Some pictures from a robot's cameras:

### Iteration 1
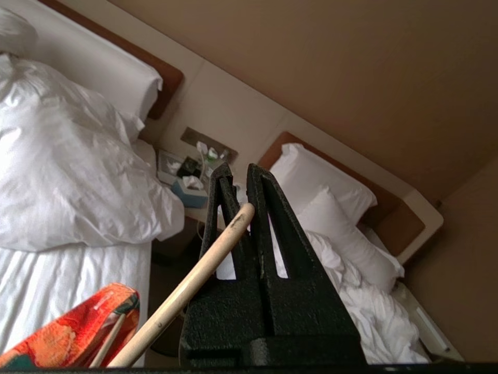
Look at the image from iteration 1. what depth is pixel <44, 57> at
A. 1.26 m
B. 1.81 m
A

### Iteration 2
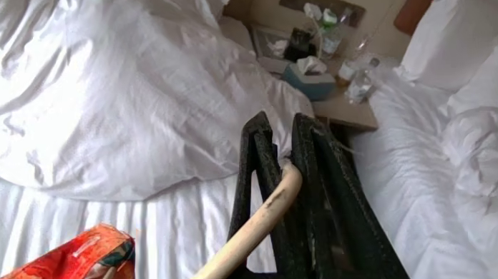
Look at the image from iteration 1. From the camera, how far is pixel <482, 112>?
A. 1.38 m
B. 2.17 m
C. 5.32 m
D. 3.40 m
B
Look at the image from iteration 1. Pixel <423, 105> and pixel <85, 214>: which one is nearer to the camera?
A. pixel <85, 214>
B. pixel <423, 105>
A

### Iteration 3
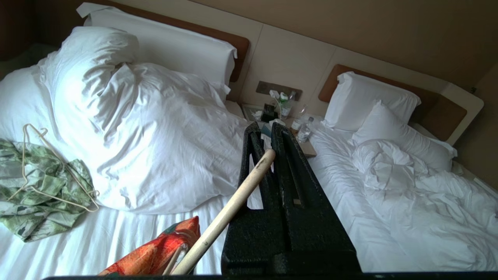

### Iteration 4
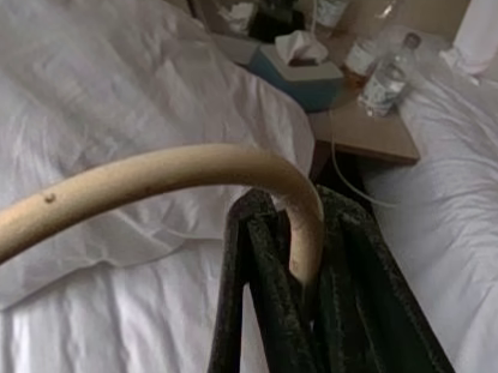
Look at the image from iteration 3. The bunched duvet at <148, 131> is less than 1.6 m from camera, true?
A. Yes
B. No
A
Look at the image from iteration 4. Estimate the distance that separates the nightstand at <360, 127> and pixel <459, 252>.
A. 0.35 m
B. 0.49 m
A
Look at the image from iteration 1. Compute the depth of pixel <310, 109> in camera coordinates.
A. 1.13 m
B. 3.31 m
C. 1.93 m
C
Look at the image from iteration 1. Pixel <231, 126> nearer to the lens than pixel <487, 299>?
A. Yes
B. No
A
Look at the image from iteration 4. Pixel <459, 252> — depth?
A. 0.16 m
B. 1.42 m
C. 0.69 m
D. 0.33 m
B
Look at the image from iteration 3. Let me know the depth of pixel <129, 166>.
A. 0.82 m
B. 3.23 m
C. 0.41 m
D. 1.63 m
A
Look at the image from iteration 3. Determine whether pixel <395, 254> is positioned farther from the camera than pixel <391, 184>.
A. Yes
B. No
B
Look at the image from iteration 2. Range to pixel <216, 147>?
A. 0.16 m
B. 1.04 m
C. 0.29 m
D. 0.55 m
B
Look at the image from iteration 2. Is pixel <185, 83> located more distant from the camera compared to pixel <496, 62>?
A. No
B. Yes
A
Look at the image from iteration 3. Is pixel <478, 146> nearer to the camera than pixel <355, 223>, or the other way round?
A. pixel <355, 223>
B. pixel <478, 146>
A
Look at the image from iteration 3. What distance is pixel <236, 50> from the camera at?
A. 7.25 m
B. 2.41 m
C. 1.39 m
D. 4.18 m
C
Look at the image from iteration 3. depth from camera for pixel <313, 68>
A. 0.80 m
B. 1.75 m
B
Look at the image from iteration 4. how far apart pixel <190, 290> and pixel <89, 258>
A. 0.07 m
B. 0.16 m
B
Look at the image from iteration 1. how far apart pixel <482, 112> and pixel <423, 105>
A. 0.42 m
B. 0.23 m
A
